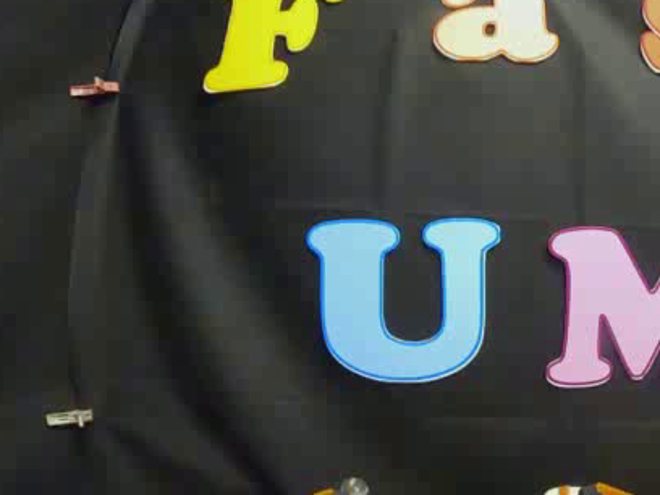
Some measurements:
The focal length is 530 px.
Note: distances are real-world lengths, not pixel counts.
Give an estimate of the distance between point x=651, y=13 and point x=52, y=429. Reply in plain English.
Measured point to point, point x=651, y=13 and point x=52, y=429 are 150.1 centimetres apart.
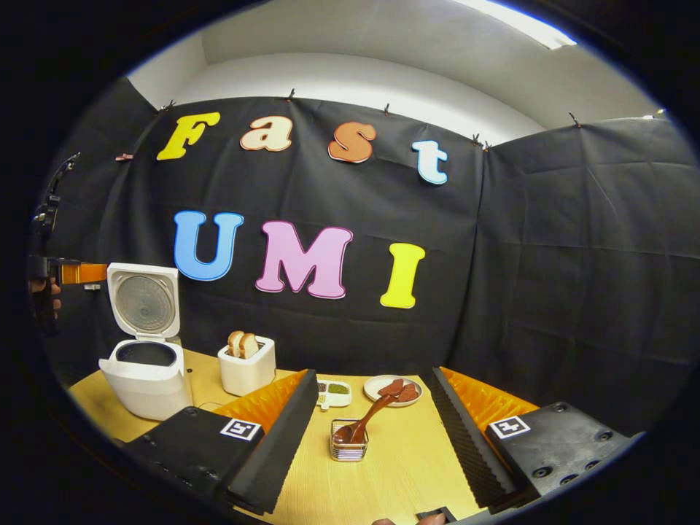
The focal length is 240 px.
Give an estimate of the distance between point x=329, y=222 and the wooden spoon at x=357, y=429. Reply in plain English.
Measured point to point, point x=329, y=222 and the wooden spoon at x=357, y=429 are 81.5 centimetres apart.
